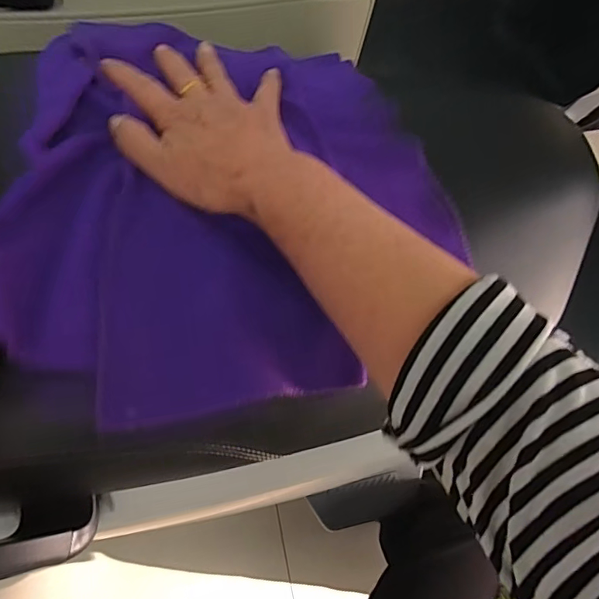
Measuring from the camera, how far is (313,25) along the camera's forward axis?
715mm

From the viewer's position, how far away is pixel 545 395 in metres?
0.194

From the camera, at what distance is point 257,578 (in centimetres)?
94.1

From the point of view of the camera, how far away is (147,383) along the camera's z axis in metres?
0.267

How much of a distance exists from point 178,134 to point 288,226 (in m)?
0.100

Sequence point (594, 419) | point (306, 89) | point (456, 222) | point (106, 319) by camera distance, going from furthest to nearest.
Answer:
point (306, 89)
point (456, 222)
point (106, 319)
point (594, 419)

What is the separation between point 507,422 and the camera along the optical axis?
20.0 cm

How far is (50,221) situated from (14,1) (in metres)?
0.381

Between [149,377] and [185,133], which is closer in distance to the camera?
[149,377]

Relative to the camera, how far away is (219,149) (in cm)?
28.9

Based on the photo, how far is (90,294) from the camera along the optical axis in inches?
10.40

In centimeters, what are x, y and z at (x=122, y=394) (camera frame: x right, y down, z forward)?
(-9.9, 5.4, 25.9)

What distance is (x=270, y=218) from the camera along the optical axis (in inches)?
10.66

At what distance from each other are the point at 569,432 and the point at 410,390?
0.070 meters

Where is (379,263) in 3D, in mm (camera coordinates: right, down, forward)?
(39, -17, 232)

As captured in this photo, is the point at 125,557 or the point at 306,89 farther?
the point at 125,557

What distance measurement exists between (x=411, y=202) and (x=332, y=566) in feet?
2.818

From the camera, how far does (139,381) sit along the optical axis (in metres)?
0.266

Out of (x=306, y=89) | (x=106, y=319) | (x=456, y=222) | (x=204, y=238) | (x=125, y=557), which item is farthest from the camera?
(x=125, y=557)

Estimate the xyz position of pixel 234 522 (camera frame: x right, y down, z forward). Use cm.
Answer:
(-13.9, 47.9, 97.2)

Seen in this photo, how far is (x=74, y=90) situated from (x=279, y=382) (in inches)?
8.94

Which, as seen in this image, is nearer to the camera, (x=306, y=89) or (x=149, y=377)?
(x=149, y=377)

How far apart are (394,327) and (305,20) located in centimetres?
64.1
